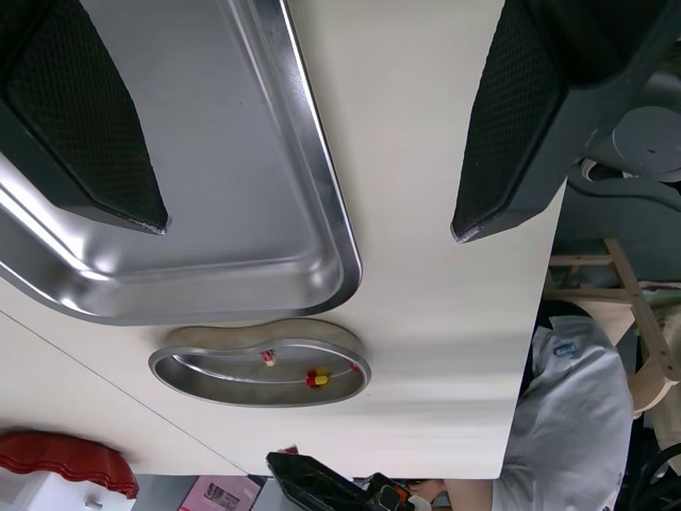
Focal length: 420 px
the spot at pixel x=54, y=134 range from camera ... 63 mm
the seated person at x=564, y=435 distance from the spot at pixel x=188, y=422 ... 745 mm
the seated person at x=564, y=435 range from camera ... 843 mm
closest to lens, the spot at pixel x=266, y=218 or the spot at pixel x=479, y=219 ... the spot at pixel x=479, y=219
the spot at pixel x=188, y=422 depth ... 515 mm
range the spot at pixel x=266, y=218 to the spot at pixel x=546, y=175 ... 180 mm
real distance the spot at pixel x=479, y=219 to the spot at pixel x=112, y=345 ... 375 mm
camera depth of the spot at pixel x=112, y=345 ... 365 mm
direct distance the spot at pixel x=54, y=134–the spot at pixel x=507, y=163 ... 70 mm
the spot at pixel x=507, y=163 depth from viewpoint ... 66 mm
